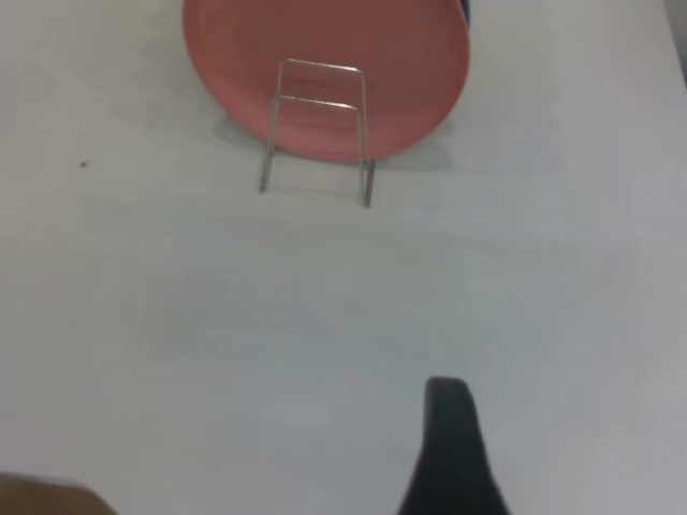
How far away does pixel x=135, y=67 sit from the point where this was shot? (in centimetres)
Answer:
That's 58.3 centimetres.
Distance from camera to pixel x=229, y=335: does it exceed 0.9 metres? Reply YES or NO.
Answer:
NO
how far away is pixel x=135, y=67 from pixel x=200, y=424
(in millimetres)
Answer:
Roughly 334 millimetres in a straight line.
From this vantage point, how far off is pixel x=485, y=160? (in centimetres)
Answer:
Somewhere near 54.7 centimetres.
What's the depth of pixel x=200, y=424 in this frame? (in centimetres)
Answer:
Roughly 42.2 centimetres from the viewpoint.
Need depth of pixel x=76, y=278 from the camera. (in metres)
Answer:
Somewhere near 0.472 metres.
